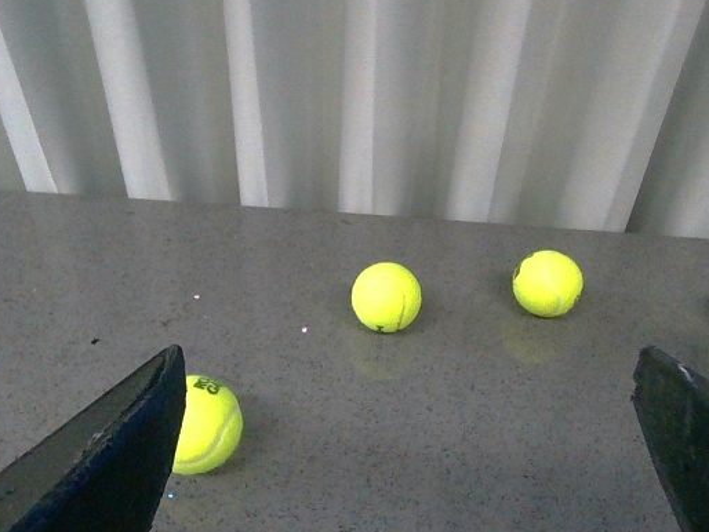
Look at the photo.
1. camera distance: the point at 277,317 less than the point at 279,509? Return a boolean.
False
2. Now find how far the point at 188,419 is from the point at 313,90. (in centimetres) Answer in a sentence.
The vector from the point at 313,90 to the point at 188,419 has a length of 44.9 cm.
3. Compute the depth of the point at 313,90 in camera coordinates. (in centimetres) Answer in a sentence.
Measured from the camera, the point at 313,90 is 67.3 cm away.
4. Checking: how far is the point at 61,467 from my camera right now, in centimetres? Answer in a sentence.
The estimated depth of the point at 61,467 from the camera is 6.9 cm.
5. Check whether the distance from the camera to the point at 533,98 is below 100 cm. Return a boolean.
True
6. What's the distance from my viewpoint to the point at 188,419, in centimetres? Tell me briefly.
The depth of the point at 188,419 is 36.2 cm.
